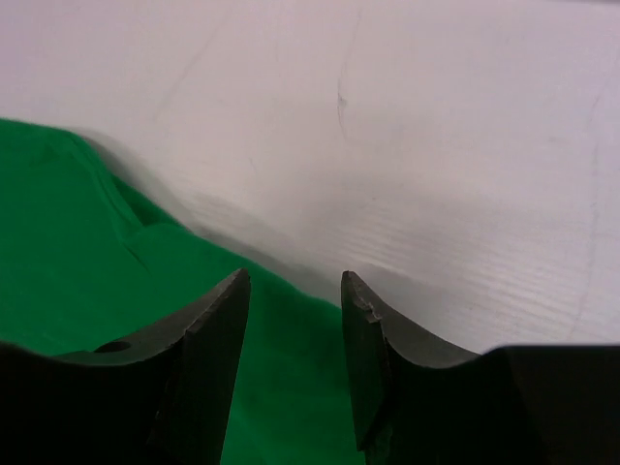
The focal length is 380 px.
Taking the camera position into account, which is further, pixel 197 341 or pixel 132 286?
pixel 132 286

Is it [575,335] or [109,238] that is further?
[109,238]

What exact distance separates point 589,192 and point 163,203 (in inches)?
8.94

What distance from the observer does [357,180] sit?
0.20 metres

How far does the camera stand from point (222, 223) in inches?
8.75

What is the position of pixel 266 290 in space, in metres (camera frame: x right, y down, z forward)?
(-0.022, 0.026, 0.189)

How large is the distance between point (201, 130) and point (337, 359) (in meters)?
0.15

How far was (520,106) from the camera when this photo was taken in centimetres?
18.0

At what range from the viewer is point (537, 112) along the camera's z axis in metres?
0.18

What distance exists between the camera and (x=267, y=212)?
21.4 centimetres

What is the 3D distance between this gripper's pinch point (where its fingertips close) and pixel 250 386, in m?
0.07

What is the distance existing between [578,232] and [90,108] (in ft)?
0.98

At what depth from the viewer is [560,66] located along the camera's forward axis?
0.18m

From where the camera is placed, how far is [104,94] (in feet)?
0.83

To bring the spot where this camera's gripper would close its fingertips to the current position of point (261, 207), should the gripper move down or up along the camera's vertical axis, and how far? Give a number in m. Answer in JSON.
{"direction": "up", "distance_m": 0.034}

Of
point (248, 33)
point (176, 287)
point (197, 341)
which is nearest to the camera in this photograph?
point (197, 341)

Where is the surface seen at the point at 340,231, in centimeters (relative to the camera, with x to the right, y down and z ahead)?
(1.6, -0.4, 20.2)

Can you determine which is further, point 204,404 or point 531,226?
point 531,226

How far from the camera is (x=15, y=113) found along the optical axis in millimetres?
277

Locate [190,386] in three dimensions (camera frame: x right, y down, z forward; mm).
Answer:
(-25, 31, 78)

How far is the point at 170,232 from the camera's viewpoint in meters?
0.20

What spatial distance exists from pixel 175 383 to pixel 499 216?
6.44 inches

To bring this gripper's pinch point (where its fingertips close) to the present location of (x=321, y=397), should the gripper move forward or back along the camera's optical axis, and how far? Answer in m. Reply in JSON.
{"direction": "forward", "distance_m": 0.030}

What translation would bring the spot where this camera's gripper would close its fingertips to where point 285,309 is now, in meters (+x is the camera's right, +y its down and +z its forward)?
(-0.006, 0.018, 0.036)

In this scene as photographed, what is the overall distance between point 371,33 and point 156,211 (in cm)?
15.9

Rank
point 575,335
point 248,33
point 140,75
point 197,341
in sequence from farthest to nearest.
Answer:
point 140,75 > point 248,33 > point 575,335 > point 197,341

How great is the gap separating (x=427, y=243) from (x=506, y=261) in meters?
0.04
